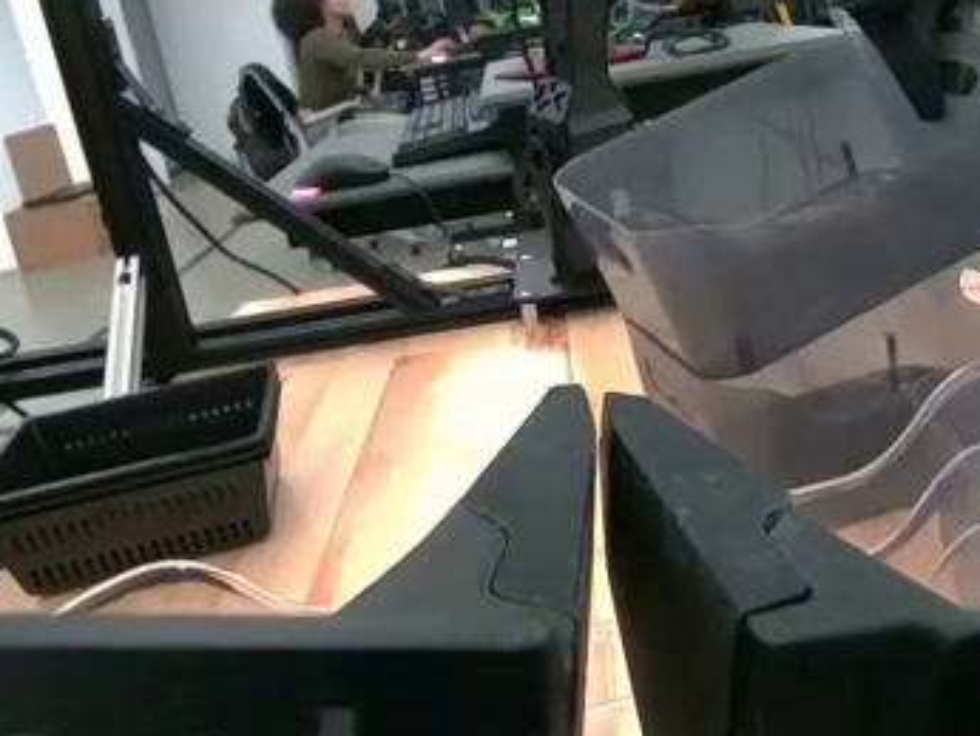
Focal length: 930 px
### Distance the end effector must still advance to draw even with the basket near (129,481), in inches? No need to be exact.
12 inches

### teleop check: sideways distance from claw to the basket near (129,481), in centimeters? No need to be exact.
21 centimeters left

